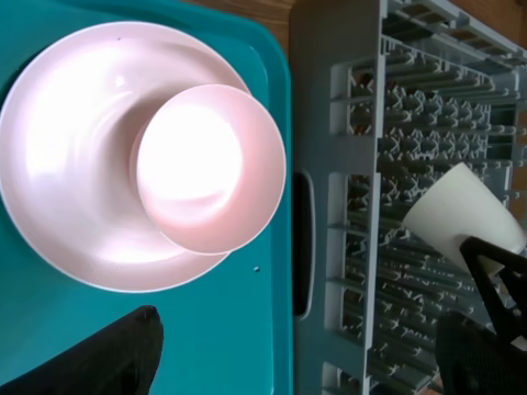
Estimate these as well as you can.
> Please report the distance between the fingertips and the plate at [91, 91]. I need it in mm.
218 mm
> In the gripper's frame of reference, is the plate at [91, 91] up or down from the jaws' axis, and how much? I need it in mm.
up by 33 mm
